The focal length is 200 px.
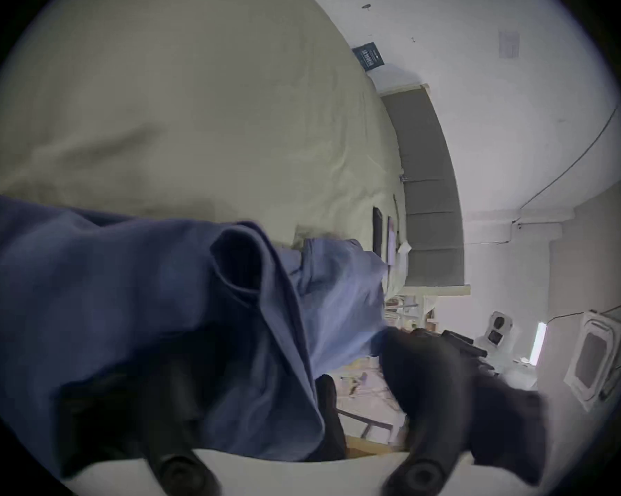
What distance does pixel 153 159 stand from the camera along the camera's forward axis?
80mm

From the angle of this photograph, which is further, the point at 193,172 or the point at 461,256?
the point at 461,256

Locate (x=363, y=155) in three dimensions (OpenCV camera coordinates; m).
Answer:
(0.123, -0.213, 0.411)

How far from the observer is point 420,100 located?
79.9 cm

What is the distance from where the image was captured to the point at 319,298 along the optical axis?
0.523 feet

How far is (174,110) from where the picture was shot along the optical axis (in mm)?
85

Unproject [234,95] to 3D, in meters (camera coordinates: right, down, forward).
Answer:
(-0.063, -0.127, 0.123)

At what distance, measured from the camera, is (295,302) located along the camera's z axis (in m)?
0.09

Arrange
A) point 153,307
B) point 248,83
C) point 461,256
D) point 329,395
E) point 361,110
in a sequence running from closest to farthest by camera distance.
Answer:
point 153,307, point 248,83, point 329,395, point 361,110, point 461,256

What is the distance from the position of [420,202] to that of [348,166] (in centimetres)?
64.6

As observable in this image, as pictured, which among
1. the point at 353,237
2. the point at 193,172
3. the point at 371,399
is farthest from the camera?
the point at 371,399

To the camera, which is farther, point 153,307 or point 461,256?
point 461,256

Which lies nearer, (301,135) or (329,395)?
(301,135)

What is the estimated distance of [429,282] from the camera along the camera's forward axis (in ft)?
2.48

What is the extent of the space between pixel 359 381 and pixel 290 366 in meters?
2.27

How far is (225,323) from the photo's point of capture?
8.2 cm

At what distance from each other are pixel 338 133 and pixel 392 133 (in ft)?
2.44

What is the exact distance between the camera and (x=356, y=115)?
0.40 metres

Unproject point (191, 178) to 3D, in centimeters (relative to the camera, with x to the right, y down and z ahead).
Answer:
(-7.4, -4.3, 10.3)

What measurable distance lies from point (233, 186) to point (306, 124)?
0.15 m

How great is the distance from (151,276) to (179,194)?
57 mm

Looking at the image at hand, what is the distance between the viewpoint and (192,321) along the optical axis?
0.235 feet

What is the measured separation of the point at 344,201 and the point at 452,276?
719mm
